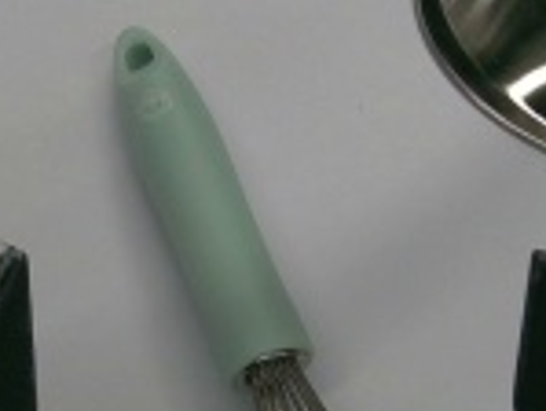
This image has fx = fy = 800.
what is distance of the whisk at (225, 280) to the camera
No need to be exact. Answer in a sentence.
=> In camera coordinates, the whisk at (225, 280) has a depth of 19 centimeters.
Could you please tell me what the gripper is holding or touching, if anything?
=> Nothing at the moment
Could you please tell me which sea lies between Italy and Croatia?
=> The Adriatic Sea
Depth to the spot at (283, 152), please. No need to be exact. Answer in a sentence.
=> The range from the camera to the spot at (283, 152) is 25 centimeters.
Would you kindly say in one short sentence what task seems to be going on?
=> The gripper seems to be moving in to pick up a whisk with a green handle.
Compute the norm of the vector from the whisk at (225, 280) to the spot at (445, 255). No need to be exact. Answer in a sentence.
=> The distance from the whisk at (225, 280) to the spot at (445, 255) is 7 centimeters.
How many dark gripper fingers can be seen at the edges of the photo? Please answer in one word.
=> Two
